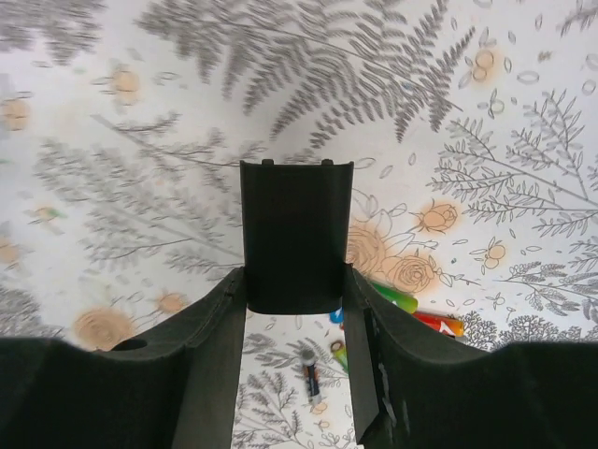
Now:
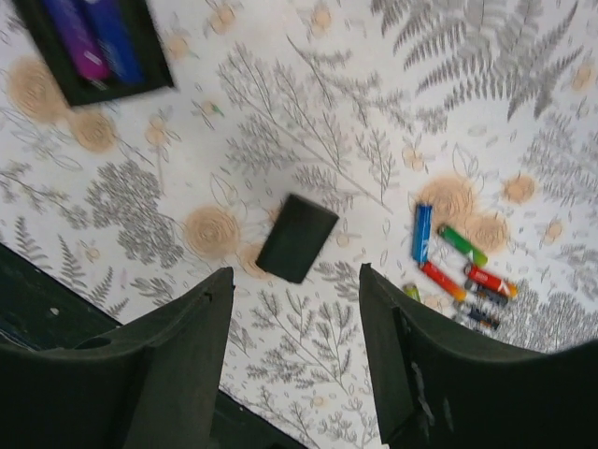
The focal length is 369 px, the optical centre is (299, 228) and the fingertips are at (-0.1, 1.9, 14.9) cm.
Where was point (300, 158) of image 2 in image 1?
[165, 242]
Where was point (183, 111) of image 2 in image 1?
[21, 223]
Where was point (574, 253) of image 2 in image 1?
[528, 271]
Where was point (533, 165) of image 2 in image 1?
[449, 185]
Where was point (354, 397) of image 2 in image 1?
out of view
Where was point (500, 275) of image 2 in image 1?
[441, 313]
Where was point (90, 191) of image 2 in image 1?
out of view
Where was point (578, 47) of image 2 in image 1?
[468, 29]
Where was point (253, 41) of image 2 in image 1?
[60, 130]
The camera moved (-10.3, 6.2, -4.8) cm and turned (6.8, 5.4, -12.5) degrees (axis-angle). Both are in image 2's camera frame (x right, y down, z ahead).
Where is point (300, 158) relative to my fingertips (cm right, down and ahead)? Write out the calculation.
Match in image 1: (165, 242)
Lens distortion: small
Corrected for the turn = (165, 242) rotated by (-6.8, -5.4, 12.5) degrees = (119, 253)
Shift in x = 119 − 300 = -181 px
Pixels from centre = 119 − 299 = -180 px
Depth = (focal length × move right − pixels from centre × move ahead) / shift = (369 × (-10.3) − (-180) × (-4.8)) / (-181) = (-3800.7 − 864) / (-181) = -4664.7 / (-181) = 25.8 cm
Right of the camera = (x − centre x) × depth / focal length = (300 − 299) × 25.8 / 369 = 0.1 cm
Down from the camera = (y − centre y) × depth / focal length = (158 − 228) × 25.8 / 369 = -4.9 cm
From the fingertips = (right, down, depth) − fingertips = (0.1, -4.9, 25.8) − (-0.1, 1.9, 14.9) = (0.2, -6.8, 10.9) cm
Would closing now pinch that exact spot? no
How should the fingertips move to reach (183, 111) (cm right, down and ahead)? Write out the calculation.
Match in image 1: (21, 223)
Lens distortion: small
Corrected for the turn = (21, 223) rotated by (-6.8, -5.4, 12.5) degrees = (-33, 199)
Shift in x = -33 − 183 = -216 px
Pixels from centre = -33 − 299 = -332 px
Depth = (focal length × move right − pixels from centre × move ahead) / shift = (369 × (-10.3) − (-332) × (-4.8)) / (-216) = (-3800.7 − 1593.6) / (-216) = -5394.3 / (-216) = 25.0 cm
Right of the camera = (x − centre x) × depth / focal length = (183 − 299) × 25.0 / 369 = -7.9 cm
Down from the camera = (y − centre y) × depth / focal length = (111 − 228) × 25.0 / 369 = -7.9 cm
From the fingertips = (right, down, depth) − fingertips = (-7.9, -7.9, 25.0) − (-0.1, 1.9, 14.9) = (-7.8, -9.8, 10.1) cm
Would closing now pinch that exact spot? no
